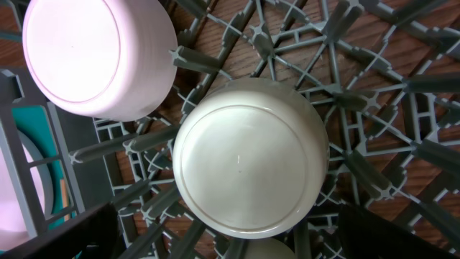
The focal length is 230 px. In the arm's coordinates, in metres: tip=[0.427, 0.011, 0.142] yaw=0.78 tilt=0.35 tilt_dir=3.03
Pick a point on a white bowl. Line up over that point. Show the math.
White bowl: at (251, 155)
Where the gripper would land: (246, 173)
Error right in the picture ~ 0.003 m
Error up in the picture ~ 0.011 m
Picture right, in the arm's axes = (cos(yaw), sin(yaw)) = (cos(0.78), sin(0.78)) = (0.711, 0.703)
Picture up, in the arm's axes = (-sin(yaw), cos(yaw)) = (-0.703, 0.711)
Move = error right * picture right + error up * picture up = 0.003 * (0.711, 0.703) + 0.011 * (-0.703, 0.711) = (-0.006, 0.010) m
New position = tip + move = (0.427, 0.011) + (-0.006, 0.010) = (0.421, 0.021) m
Length of the move = sqrt((-0.006)**2 + 0.010**2) = 0.012 m
Lined up before the move (within 0.02 m)? 0.012 < 0.02, so yes
